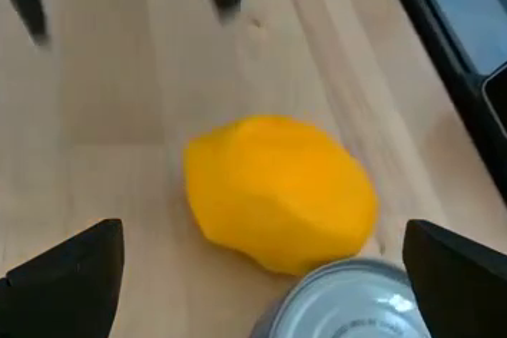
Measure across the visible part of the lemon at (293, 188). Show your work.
Physical span ~ 7.3 cm
Edges: (198, 225), (359, 163)
Span in the image = sqrt((359 - 198)**2 + (225 - 163)**2) = 173 px
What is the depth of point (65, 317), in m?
0.076
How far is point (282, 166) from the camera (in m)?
0.181
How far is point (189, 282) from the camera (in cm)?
19.1
